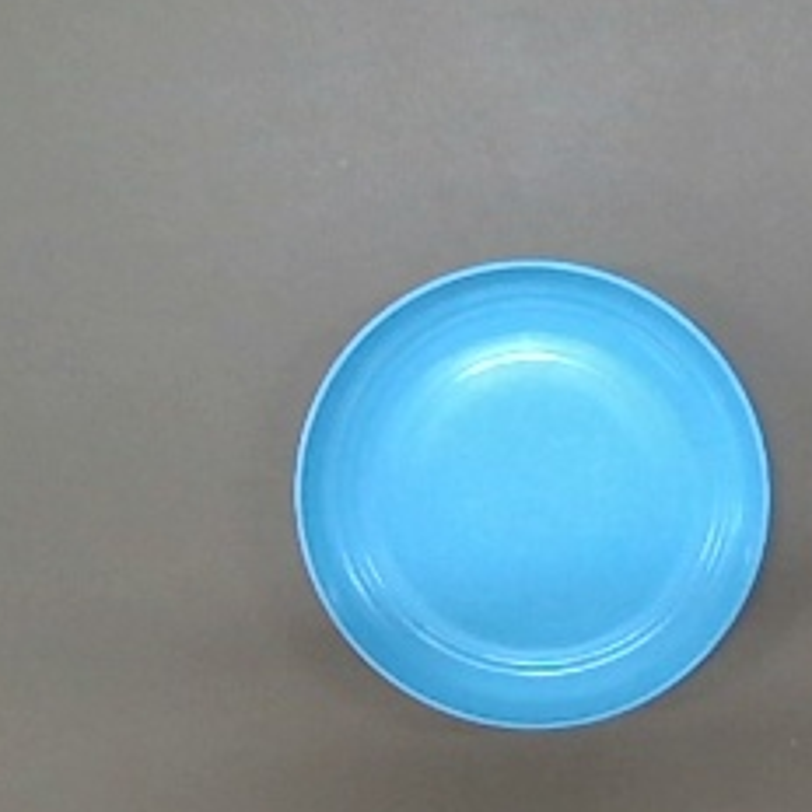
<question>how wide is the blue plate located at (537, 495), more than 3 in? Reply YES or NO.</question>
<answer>YES</answer>
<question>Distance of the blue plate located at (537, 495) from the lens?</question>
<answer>23.0 in</answer>
